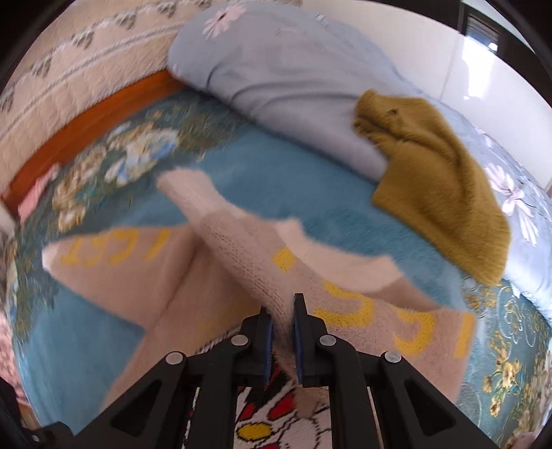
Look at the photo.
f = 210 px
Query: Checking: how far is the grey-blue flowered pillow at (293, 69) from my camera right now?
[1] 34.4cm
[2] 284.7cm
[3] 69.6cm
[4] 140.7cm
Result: 1
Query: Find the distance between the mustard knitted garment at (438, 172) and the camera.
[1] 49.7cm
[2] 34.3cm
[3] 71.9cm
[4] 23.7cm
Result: 4
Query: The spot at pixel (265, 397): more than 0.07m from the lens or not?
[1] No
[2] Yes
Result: 2
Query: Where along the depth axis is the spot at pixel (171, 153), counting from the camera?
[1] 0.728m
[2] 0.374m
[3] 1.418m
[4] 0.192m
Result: 2
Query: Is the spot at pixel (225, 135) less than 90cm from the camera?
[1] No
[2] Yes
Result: 2
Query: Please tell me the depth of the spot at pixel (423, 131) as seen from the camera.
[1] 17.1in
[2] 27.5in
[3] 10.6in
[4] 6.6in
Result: 3
